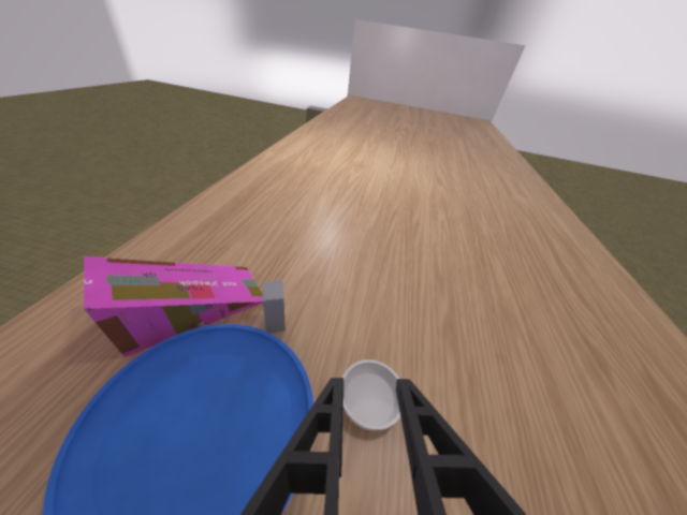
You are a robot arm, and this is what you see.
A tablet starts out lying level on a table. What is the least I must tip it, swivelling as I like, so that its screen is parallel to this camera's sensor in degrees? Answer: About 50 deg
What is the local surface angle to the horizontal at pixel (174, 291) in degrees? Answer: About 28 deg
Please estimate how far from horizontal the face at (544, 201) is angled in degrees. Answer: About 0 deg
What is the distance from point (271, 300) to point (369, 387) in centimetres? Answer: About 13.0 centimeters
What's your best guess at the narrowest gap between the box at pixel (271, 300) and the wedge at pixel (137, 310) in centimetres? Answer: About 1.8 centimeters
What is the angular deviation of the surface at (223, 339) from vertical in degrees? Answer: About 65 deg
